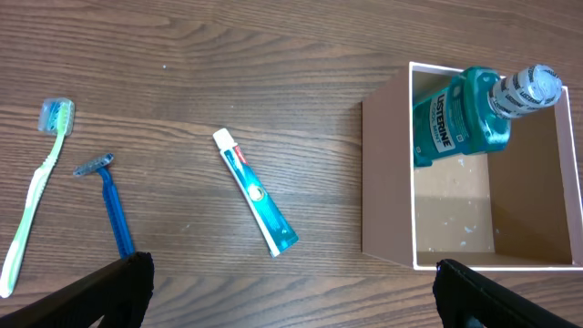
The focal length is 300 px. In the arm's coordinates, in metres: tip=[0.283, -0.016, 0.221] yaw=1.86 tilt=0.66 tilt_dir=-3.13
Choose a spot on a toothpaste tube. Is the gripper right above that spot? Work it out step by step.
Toothpaste tube: at (280, 235)
Where the gripper would land: (245, 232)
Gap right in the image ≈ 0.036 m
Gap up in the image ≈ -0.002 m
Image right, in the arm's axes = (cos(yaw), sin(yaw)) = (cos(1.86), sin(1.86)) = (-0.285, 0.958)
Image up, in the arm's axes = (-sin(yaw), cos(yaw)) = (-0.958, -0.285)
Move = gap right × image right + gap up × image up = 0.036 × (-0.285, 0.958) + (-0.002) × (-0.958, -0.285) = (-0.008, 0.035) m
Target = tip + move = (0.283, -0.016) + (-0.008, 0.035) = (0.275, 0.019) m
Length of the move = √((-0.008)² + 0.035²) = 0.036 m
Lined up (within 0.02 m)? 0.036 ≥ 0.02, so no
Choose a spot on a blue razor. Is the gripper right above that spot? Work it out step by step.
Blue razor: at (97, 164)
Where the gripper would land: (245, 232)
Gap right in the image ≈ -0.144 m
Gap up in the image ≈ 0.064 m
Image right, in the arm's axes = (cos(yaw), sin(yaw)) = (cos(1.86), sin(1.86)) = (-0.285, 0.958)
Image up, in the arm's axes = (-sin(yaw), cos(yaw)) = (-0.958, -0.285)
Move = gap right × image right + gap up × image up = -0.144 × (-0.285, 0.958) + 0.064 × (-0.958, -0.285) = (-0.020, -0.156) m
Target = tip + move = (0.283, -0.016) + (-0.020, -0.156) = (0.263, -0.172) m
Length of the move = √((-0.020)² + (-0.156)²) = 0.157 m
Lined up (within 0.02 m)? 0.157 ≥ 0.02, so no
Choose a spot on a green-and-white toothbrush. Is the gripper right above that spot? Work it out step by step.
Green-and-white toothbrush: at (57, 112)
Where the gripper would land: (245, 232)
Gap right in the image ≈ -0.187 m
Gap up in the image ≈ 0.113 m
Image right, in the arm's axes = (cos(yaw), sin(yaw)) = (cos(1.86), sin(1.86)) = (-0.285, 0.958)
Image up, in the arm's axes = (-sin(yaw), cos(yaw)) = (-0.958, -0.285)
Move = gap right × image right + gap up × image up = -0.187 × (-0.285, 0.958) + 0.113 × (-0.958, -0.285) = (-0.055, -0.211) m
Target = tip + move = (0.283, -0.016) + (-0.055, -0.211) = (0.228, -0.227) m
Length of the move = √((-0.055)² + (-0.211)²) = 0.218 m
Lined up (within 0.02 m)? 0.218 ≥ 0.02, so no
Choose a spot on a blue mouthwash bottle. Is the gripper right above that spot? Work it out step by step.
Blue mouthwash bottle: at (465, 117)
Where the gripper would land: (245, 232)
Gap right in the image ≈ 0.172 m
Gap up in the image ≈ 0.102 m
Image right, in the arm's axes = (cos(yaw), sin(yaw)) = (cos(1.86), sin(1.86)) = (-0.285, 0.958)
Image up, in the arm's axes = (-sin(yaw), cos(yaw)) = (-0.958, -0.285)
Move = gap right × image right + gap up × image up = 0.172 × (-0.285, 0.958) + 0.102 × (-0.958, -0.285) = (-0.147, 0.136) m
Target = tip + move = (0.283, -0.016) + (-0.147, 0.136) = (0.136, 0.120) m
Length of the move = √((-0.147)² + 0.136²) = 0.200 m
Lined up (within 0.02 m)? 0.200 ≥ 0.02, so no
